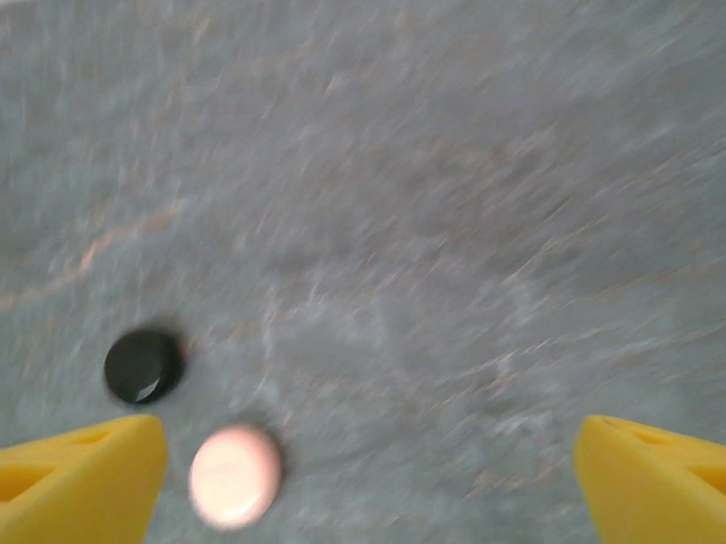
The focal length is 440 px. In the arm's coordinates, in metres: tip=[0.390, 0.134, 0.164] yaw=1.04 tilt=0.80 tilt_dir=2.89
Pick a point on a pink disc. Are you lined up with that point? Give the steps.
Pink disc: at (235, 465)
Where the gripper would land if it went straight down: (448, 419)
Error right in the image ≈ -0.108 m
Error up in the image ≈ -0.023 m
Image right, in the arm's axes = (cos(yaw), sin(yaw)) = (cos(1.04), sin(1.04)) = (0.506, 0.862)
Image up, in the arm's axes = (-sin(yaw), cos(yaw)) = (-0.862, 0.506)
Move = error right × image right + error up × image up = -0.108 × (0.506, 0.862) + (-0.023) × (-0.862, 0.506) = (-0.035, -0.105) m
New position = tip + move = (0.390, 0.134) + (-0.035, -0.105) = (0.355, 0.029) m
Length of the move = √((-0.035)² + (-0.105)²) = 0.111 m
Lined up (within 0.02 m)? 0.111 ≥ 0.02, so no
